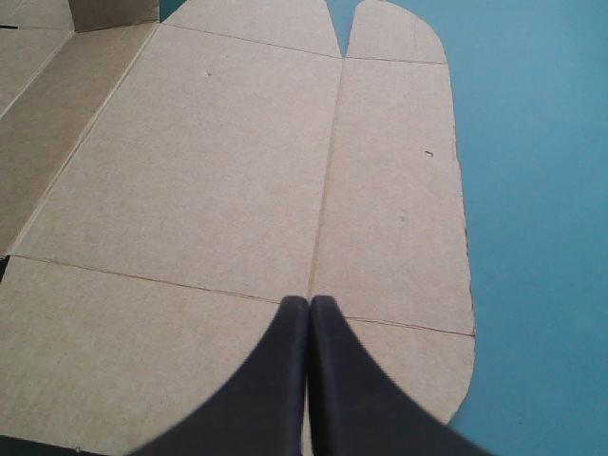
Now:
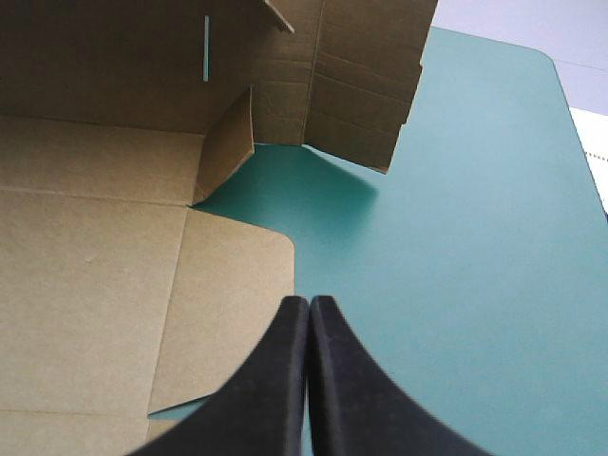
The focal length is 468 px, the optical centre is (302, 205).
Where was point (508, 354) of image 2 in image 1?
out of view
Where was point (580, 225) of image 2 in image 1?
out of view
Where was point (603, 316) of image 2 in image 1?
out of view
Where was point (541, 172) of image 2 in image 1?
out of view
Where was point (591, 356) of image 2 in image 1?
out of view
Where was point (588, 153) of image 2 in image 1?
out of view
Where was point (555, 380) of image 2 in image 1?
out of view
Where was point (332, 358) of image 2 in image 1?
on the gripper
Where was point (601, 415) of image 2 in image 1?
out of view
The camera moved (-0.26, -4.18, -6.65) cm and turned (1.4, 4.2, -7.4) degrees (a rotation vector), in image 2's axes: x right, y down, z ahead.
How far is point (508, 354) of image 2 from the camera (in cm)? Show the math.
In image 1: out of view, so can't triangulate
Depth by eye ≈ 34.3 cm
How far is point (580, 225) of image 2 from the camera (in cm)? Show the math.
In image 1: out of view, so can't triangulate
Depth by eye ≈ 44.3 cm
